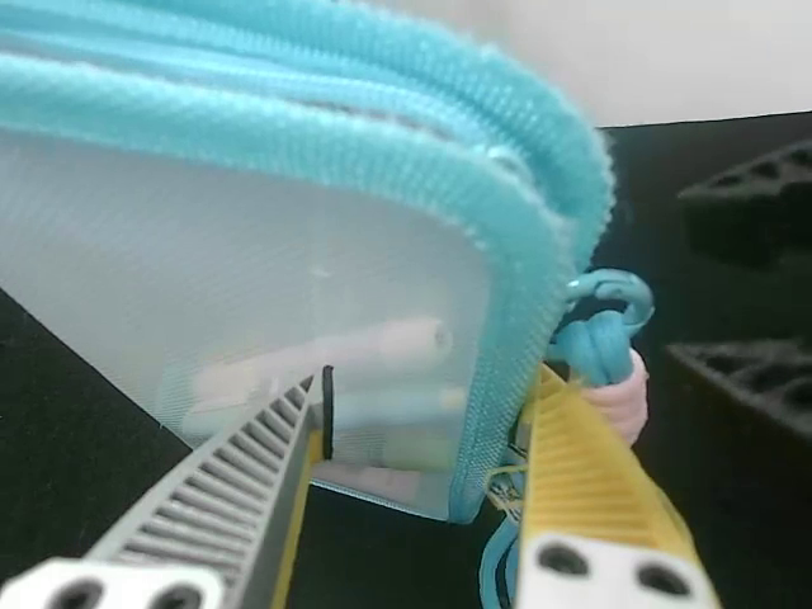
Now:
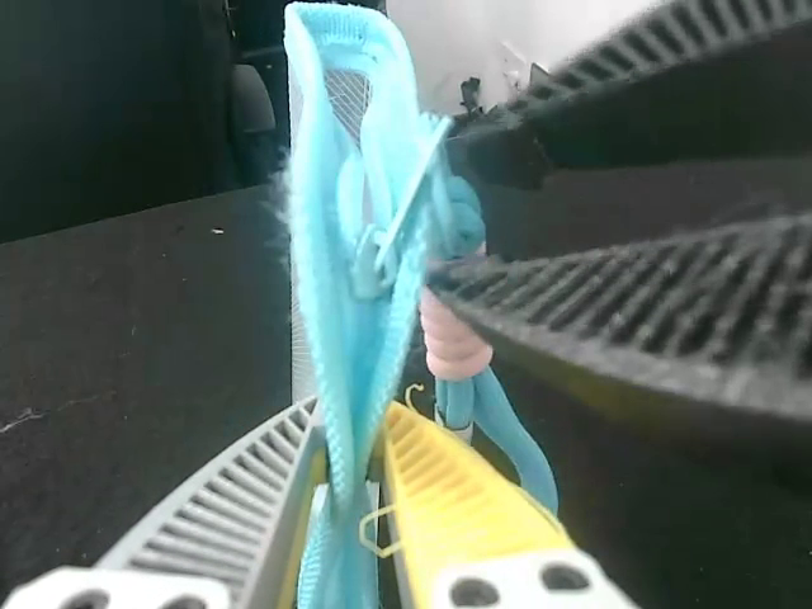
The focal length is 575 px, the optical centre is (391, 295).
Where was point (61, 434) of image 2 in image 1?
out of view
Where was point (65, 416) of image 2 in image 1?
out of view
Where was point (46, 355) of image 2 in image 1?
out of view
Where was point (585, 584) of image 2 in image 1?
on the gripper
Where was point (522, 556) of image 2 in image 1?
on the gripper
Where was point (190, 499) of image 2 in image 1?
on the gripper
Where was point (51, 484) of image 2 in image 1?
out of view
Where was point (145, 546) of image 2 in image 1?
on the gripper
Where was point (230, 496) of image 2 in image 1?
on the gripper
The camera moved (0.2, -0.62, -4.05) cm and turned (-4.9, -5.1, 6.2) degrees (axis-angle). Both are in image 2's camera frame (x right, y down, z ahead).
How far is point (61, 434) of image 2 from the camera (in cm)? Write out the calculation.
Same point in image 1: out of view, so can't triangulate
Depth by eye ≈ 33.1 cm
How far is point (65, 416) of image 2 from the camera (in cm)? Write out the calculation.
Same point in image 1: out of view, so can't triangulate
Depth by eye ≈ 34.0 cm
